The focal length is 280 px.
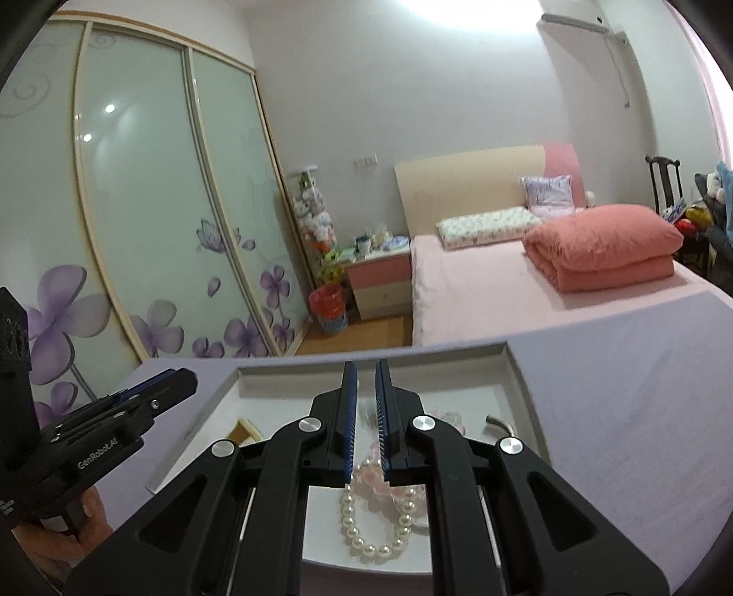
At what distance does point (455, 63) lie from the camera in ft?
4.92

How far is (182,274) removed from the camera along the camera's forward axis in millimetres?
1093

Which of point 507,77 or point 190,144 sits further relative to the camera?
point 507,77

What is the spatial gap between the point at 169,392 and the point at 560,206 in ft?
7.20

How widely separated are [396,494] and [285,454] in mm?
138

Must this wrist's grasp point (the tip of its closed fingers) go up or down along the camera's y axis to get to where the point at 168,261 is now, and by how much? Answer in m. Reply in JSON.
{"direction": "up", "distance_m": 0.195}

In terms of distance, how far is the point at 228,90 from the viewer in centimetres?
140.5

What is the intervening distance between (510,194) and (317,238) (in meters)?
1.47

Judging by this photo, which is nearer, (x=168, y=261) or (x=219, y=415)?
(x=219, y=415)

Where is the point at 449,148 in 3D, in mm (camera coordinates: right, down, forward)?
(606, -1089, 1799)

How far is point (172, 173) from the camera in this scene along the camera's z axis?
1.04 m

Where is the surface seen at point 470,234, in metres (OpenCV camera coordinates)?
(0.619, -0.377, 1.570)

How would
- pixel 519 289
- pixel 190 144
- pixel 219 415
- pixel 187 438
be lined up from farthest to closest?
pixel 190 144
pixel 519 289
pixel 219 415
pixel 187 438

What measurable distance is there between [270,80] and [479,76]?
167.6cm

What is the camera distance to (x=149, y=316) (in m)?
0.88

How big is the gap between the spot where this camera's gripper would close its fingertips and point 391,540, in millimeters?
124

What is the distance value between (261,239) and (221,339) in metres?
0.75

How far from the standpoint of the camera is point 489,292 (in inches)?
41.58

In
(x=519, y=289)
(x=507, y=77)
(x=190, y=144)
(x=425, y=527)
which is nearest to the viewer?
(x=425, y=527)

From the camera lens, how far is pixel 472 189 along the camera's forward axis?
6.004ft

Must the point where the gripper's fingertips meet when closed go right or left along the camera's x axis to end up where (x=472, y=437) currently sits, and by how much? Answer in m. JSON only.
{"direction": "right", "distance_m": 0.085}

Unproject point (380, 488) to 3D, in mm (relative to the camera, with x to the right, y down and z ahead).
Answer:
(11, 136, 168)

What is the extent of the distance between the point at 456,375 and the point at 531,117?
2.26 meters

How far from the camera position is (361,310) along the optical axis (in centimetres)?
205.9

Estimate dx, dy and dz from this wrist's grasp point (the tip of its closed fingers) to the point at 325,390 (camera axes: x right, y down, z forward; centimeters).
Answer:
(-4.6, 6.7, 17.1)

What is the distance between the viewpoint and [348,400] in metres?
0.09
